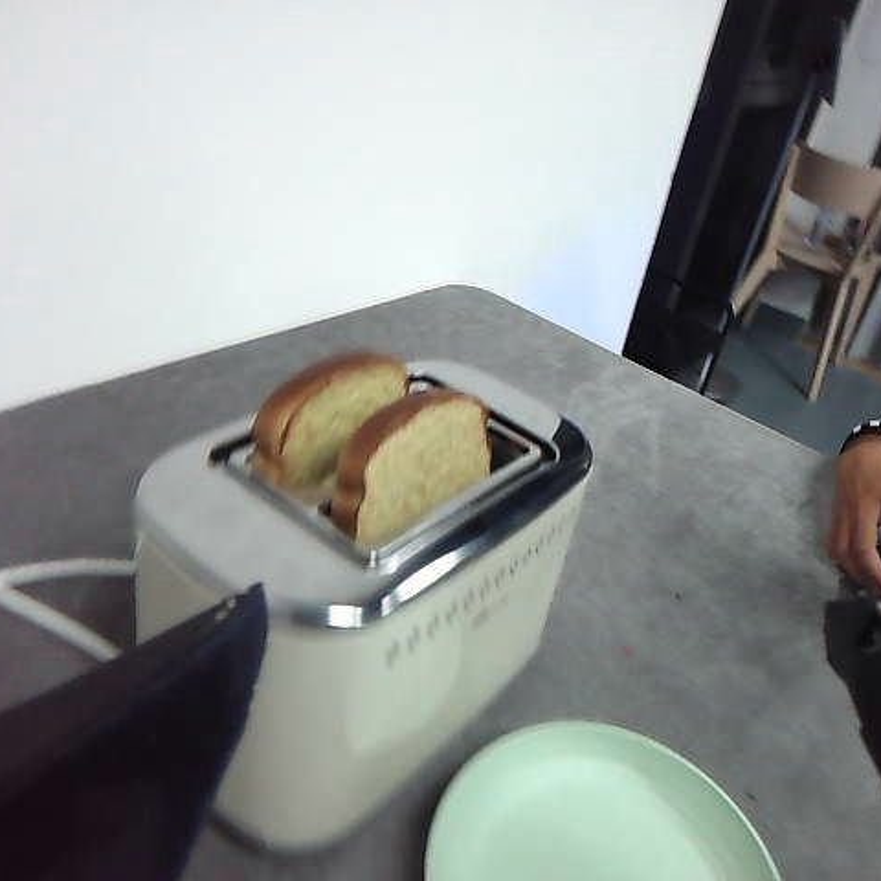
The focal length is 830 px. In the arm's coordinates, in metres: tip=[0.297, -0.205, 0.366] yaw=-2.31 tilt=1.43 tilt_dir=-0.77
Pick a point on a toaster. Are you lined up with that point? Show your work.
Toaster: at (364, 623)
Going straight down, the gripper lands: below the picture
Gap right in the picture ≈ -0.053 m
Gap up in the picture ≈ 0.179 m
Picture right, in the arm's axes = (cos(yaw), sin(yaw)) = (cos(-2.31), sin(-2.31)) = (-0.674, -0.739)
Picture up, in the arm's axes = (-sin(yaw), cos(yaw)) = (0.739, -0.674)
Move = gap right × picture right + gap up × picture up = -0.053 × (-0.674, -0.739) + 0.179 × (0.739, -0.674) = (0.168, -0.081) m
New position = tip + move = (0.297, -0.205) + (0.168, -0.081) = (0.465, -0.286) m
Length of the move = √(0.168² + (-0.081)²) = 0.187 m
Lined up (within 0.02 m)? 0.187 ≥ 0.02, so no
